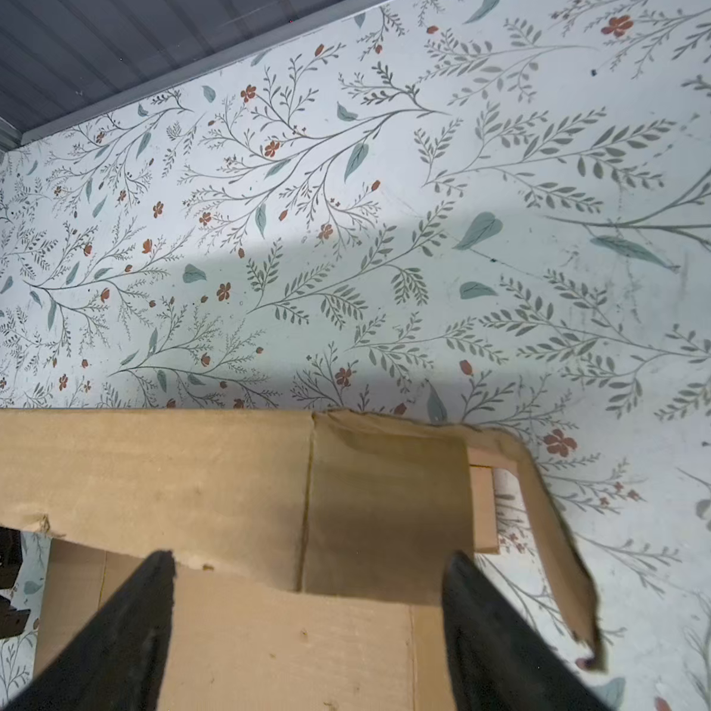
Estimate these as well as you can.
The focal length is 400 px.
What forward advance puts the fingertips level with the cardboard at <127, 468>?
around 5.1 cm
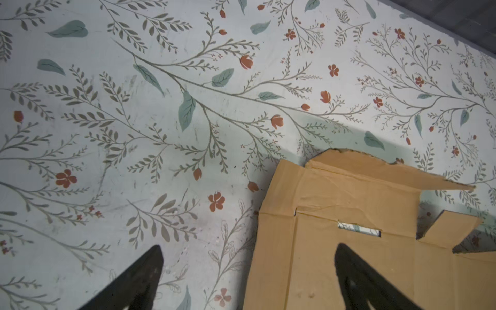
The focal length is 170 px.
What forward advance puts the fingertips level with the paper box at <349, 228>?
around 7.9 cm
